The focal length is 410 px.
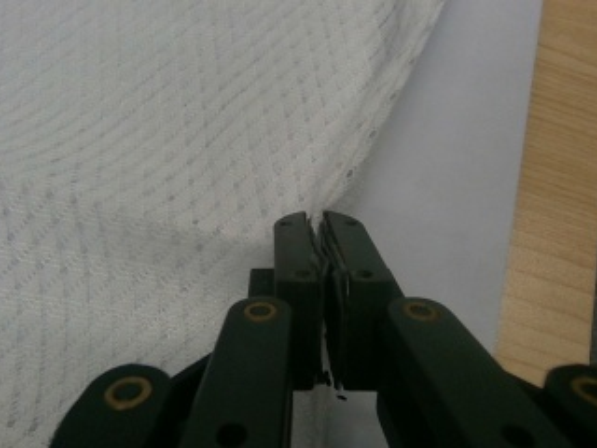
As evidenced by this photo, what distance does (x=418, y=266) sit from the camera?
0.14 meters

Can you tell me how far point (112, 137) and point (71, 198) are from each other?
0.084ft

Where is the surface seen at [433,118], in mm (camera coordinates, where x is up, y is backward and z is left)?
(39, -153, -50)

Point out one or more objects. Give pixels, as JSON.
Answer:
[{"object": "mesh", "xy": [118, 140]}]

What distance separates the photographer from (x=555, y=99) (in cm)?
16.3

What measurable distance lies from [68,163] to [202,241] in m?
0.06

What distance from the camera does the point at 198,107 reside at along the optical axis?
14.5 cm

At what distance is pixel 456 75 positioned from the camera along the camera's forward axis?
158mm

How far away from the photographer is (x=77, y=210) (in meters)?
0.13

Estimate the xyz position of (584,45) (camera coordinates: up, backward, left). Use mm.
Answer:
(74, -172, -119)

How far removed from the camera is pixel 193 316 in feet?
0.35

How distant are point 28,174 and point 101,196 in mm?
27

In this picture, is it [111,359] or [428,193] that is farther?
[428,193]

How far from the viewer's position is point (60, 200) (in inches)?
5.16

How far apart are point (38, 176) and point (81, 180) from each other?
1.5 cm

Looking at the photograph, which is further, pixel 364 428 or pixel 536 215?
pixel 536 215

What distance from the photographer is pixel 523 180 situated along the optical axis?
5.99 inches
